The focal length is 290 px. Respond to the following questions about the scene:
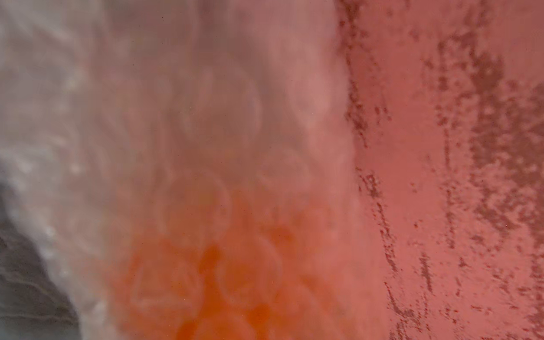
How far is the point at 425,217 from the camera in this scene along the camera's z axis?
0.140m

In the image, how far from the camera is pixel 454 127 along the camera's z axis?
0.106 meters

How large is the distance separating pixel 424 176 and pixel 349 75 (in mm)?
50

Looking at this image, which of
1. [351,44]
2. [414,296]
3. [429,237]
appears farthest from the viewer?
[414,296]

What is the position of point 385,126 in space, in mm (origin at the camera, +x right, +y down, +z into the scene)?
(44, -15, 121)

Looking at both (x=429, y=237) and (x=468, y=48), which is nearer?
(x=468, y=48)

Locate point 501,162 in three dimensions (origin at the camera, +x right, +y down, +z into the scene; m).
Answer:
(0.076, -0.002, 0.104)

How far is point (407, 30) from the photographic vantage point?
9.5 centimetres

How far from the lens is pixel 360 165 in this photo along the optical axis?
14.2 centimetres

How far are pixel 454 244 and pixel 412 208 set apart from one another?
25mm

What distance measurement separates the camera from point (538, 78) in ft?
0.277

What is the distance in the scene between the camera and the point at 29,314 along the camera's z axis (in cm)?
8.3

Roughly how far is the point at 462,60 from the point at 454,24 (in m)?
0.010

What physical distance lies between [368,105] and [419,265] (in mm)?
100

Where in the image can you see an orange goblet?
[216,302]

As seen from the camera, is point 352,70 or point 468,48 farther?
point 352,70

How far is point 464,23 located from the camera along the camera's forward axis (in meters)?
0.086

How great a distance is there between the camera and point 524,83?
3.42 inches
